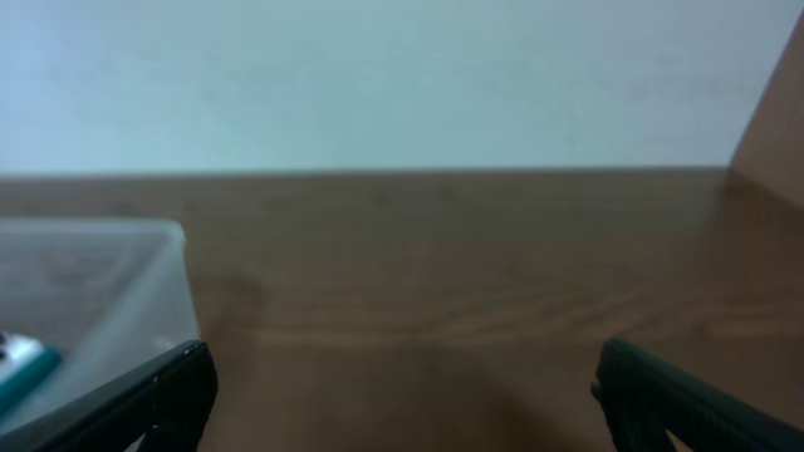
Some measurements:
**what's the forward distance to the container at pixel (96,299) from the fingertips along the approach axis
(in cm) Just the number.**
22

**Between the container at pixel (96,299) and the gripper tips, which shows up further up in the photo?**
the container at pixel (96,299)

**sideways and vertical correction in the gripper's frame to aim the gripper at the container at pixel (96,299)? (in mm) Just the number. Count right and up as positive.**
-263, -133

